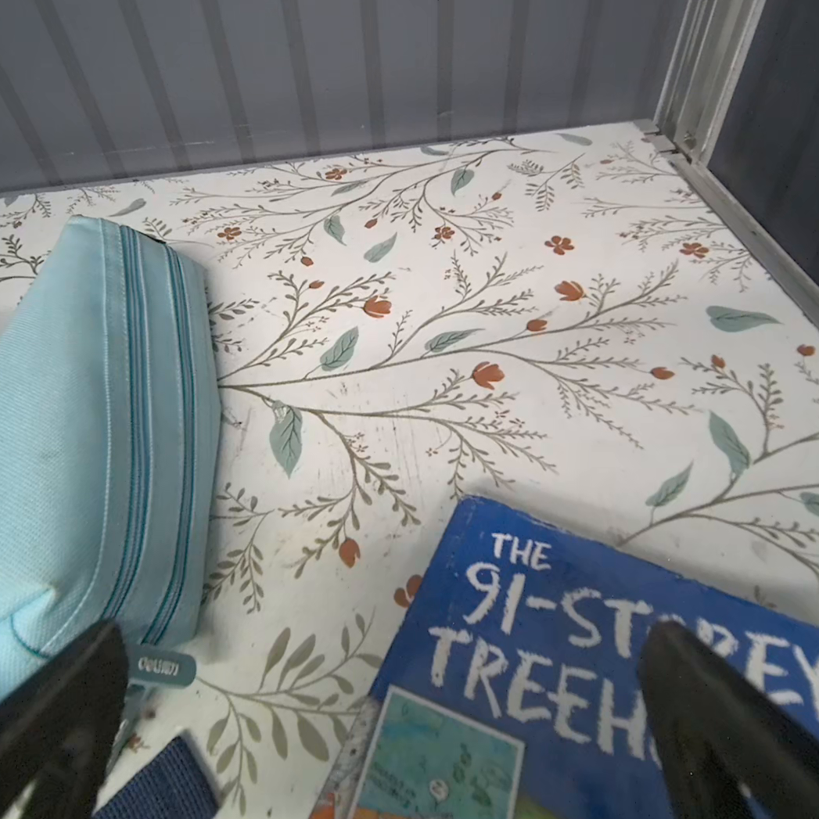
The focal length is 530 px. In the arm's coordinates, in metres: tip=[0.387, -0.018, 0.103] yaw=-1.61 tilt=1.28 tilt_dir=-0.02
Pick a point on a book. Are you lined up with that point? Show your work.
Book: pixel (501, 734)
Going straight down, the gripper lands at: (399, 745)
Error right in the image ≈ 0.027 m
Error up in the image ≈ 0.001 m
Image right, in the arm's axes = (cos(yaw), sin(yaw)) = (cos(-1.61), sin(-1.61)) = (-0.039, -0.999)
Image up, in the arm's axes = (-sin(yaw), cos(yaw)) = (0.999, -0.039)
Move = error right × image right + error up × image up = 0.027 × (-0.039, -0.999) + 0.001 × (0.999, -0.039) = (0.000, -0.027) m
New position = tip + move = (0.387, -0.018) + (0.000, -0.027) = (0.387, -0.045) m
Distance to move = √(0.000² + (-0.027)²) = 0.027 m
Lined up (within 0.02 m)? 0.027 ≥ 0.02, so no
